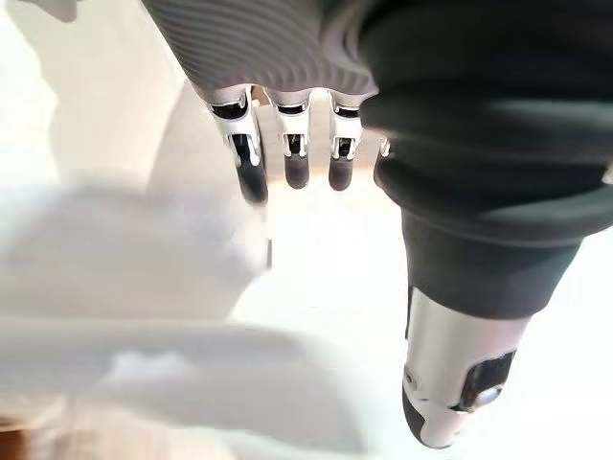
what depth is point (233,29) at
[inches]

Approx. 3 in

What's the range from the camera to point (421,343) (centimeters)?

Approx. 8 cm

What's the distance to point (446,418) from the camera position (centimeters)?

Approx. 9 cm

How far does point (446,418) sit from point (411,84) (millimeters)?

Approx. 89 mm

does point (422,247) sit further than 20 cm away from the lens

No

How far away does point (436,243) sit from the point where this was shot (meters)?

Approx. 0.07 m

